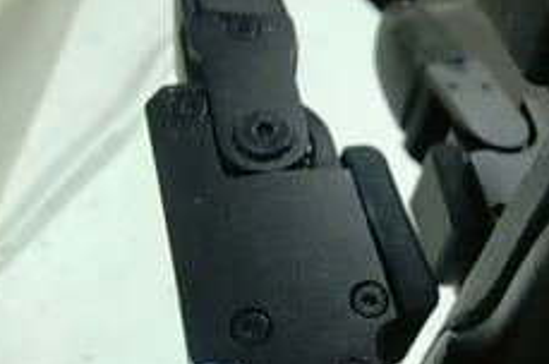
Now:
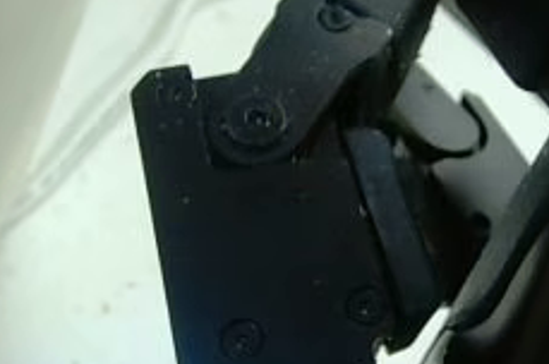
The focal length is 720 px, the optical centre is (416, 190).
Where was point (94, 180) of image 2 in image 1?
[54, 248]
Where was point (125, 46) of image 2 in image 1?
[99, 102]
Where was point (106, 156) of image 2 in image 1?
[68, 222]
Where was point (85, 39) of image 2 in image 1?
[56, 98]
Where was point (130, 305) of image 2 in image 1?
out of view
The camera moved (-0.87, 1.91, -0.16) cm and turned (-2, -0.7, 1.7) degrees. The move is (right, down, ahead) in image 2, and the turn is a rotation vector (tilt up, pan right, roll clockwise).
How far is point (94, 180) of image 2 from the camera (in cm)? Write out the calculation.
Same point in image 1: (54, 248)
Lens distortion: small
Corrected for the turn = (54, 248) rotated by (2, 0.7, -1.7) degrees = (67, 233)
Parallax in y = 233 - 180 = 53 px
Pixels from centre = 233 - 190 = 43 px
Depth = (focal length · move down - pixels from centre · move ahead) / parallax = (720 · 1.91 - 43 · (-0.16)) / 53 = (1375.2 - (-6.88)) / 53 = 1382.08 / 53 = 26.1 cm
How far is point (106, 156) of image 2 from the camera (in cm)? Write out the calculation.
Same point in image 1: (68, 222)
Lens distortion: small
Corrected for the turn = (68, 222) rotated by (2, 0.7, -1.7) degrees = (80, 207)
Parallax in y = 207 - 156 = 51 px
Pixels from centre = 207 - 190 = 17 px
Depth = (focal length · move down - pixels from centre · move ahead) / parallax = (720 · 1.91 - 17 · (-0.16)) / 51 = (1375.2 - (-2.72)) / 51 = 1377.92 / 51 = 27.0 cm
